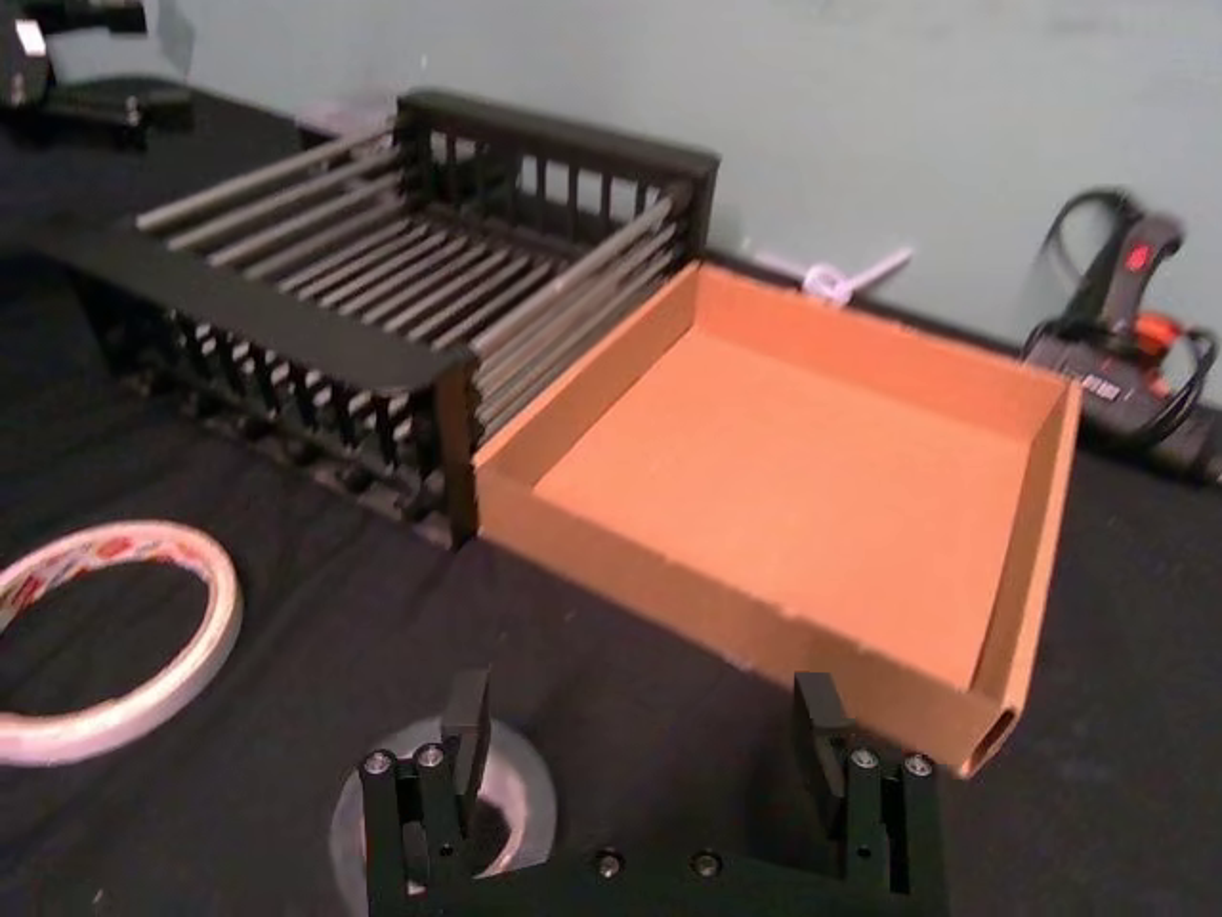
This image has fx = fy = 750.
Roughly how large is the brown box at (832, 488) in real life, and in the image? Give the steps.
Actual size ≈ 20.1 cm
Endpoints: (577, 363), (1045, 593)
Size in pixels = √((1045 - 577)² + (593 - 363)²) = 521 px
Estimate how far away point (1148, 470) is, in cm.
35.9
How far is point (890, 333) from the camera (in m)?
0.378
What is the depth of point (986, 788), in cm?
23.8
